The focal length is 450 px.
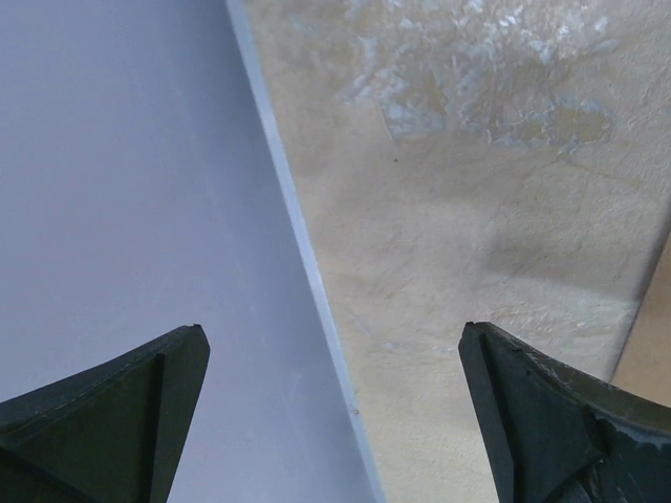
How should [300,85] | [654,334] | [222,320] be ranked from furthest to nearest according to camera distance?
[222,320] > [300,85] > [654,334]

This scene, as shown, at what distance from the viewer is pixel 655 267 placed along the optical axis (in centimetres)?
13.4

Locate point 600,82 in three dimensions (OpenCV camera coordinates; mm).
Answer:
(74, -47, 121)

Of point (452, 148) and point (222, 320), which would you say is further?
point (222, 320)

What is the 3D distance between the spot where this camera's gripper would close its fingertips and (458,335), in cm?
6.4

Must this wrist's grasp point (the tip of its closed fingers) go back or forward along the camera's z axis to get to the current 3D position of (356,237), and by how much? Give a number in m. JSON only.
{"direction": "forward", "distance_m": 0.043}

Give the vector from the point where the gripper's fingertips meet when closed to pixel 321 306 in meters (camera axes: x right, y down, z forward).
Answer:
(-0.007, 0.001, 0.079)

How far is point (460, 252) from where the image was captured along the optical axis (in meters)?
0.168

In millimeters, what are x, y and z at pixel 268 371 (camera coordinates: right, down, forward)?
(-38, 68, 259)

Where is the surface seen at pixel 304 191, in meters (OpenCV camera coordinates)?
(-0.013, -0.026, 0.195)

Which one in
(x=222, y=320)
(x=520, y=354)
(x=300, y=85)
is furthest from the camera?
(x=222, y=320)

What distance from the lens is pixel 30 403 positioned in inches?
3.26

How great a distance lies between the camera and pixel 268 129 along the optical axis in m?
0.192

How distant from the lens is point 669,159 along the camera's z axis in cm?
12.0

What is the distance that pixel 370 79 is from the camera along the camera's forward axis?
15.7 cm

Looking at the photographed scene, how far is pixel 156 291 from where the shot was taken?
0.649ft

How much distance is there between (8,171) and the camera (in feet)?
0.487

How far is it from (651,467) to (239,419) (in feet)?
0.704

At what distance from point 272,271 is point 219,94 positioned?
8.8cm

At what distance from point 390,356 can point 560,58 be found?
142mm

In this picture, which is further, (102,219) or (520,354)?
(102,219)

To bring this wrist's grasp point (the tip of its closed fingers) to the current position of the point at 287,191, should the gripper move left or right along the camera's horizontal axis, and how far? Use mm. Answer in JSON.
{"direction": "left", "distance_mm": 21}

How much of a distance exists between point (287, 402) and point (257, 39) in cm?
20.0

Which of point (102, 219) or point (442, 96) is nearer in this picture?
point (442, 96)

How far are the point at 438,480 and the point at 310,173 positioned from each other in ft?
0.569

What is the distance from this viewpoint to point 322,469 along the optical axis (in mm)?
291

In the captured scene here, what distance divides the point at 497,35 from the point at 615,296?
92mm
